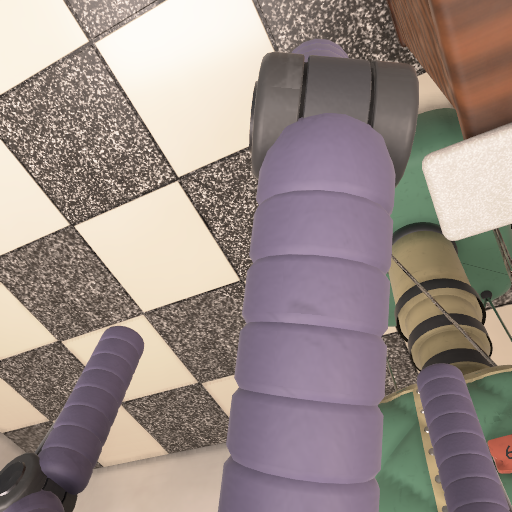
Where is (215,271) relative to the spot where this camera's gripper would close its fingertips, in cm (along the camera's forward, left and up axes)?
(136.9, 14.1, -4.2)

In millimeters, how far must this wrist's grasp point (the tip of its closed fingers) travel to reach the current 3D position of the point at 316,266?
92

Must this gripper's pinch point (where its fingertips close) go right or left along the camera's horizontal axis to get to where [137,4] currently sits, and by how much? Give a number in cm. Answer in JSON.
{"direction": "left", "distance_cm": 28.3}

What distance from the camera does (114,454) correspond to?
2.216m

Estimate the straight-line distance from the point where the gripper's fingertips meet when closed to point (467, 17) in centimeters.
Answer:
34.5

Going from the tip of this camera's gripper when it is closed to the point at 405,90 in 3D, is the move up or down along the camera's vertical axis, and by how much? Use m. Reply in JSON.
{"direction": "up", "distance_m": 0.024}

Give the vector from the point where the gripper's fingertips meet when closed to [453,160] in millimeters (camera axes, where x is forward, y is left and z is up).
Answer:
(282, -167, 94)

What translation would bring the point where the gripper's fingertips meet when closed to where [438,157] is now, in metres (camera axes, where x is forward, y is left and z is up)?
(0.285, -0.155, 0.097)

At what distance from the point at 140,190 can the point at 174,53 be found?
0.404m

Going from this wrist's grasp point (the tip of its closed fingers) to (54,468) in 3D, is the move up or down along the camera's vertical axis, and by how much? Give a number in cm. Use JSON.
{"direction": "down", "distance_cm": 4.1}

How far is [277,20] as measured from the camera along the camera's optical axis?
105.4 centimetres

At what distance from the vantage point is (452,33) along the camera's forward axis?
14.72 inches

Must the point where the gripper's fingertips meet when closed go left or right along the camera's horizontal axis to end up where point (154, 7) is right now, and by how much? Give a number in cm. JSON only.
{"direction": "left", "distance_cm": 24.4}

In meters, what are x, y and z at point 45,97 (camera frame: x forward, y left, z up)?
(1.216, 0.555, 0.418)

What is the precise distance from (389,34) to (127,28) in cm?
61.2

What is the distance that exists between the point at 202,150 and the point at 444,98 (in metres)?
0.626

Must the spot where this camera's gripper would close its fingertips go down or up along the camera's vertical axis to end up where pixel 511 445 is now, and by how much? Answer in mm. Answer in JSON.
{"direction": "down", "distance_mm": 206}

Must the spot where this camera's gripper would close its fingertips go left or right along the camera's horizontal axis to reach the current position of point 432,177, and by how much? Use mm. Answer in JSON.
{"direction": "right", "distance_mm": 153}

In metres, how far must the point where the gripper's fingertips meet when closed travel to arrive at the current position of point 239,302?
1.446

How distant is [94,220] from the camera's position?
1430 millimetres
